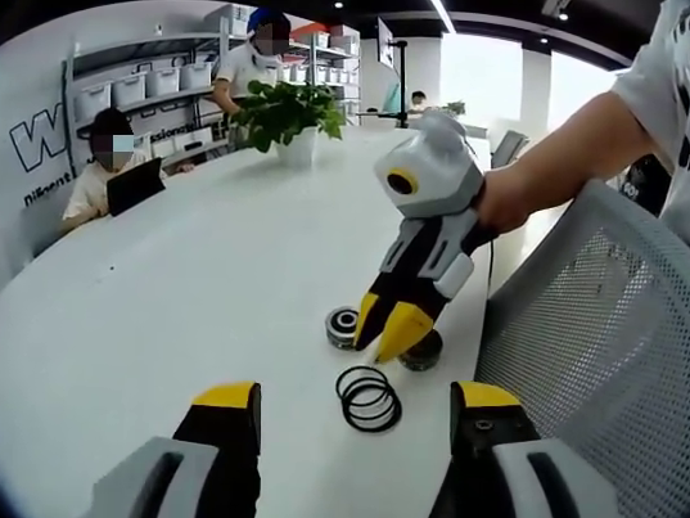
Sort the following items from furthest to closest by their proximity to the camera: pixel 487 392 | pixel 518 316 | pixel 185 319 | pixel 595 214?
pixel 185 319, pixel 518 316, pixel 595 214, pixel 487 392

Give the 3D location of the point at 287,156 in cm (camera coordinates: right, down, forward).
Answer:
(-19.0, -32.9, 82.2)

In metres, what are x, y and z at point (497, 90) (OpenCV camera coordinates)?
(2.658, -3.048, 3.624)

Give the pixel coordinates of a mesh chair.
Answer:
(603, 334)

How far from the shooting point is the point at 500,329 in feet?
0.885

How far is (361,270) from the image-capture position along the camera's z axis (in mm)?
354

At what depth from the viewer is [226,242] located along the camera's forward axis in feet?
1.435

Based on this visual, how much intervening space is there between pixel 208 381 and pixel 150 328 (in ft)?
0.421

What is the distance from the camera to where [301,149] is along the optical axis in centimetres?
80.7

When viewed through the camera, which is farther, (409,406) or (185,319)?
(185,319)

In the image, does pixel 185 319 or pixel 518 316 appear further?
pixel 185 319

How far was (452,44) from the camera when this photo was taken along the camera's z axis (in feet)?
11.765

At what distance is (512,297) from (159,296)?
45.7 cm

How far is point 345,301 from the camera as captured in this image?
0.306 meters

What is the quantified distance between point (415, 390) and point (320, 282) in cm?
17.9

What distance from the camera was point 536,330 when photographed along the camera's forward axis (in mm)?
210

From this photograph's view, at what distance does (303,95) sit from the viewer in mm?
722

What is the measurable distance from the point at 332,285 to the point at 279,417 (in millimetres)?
173
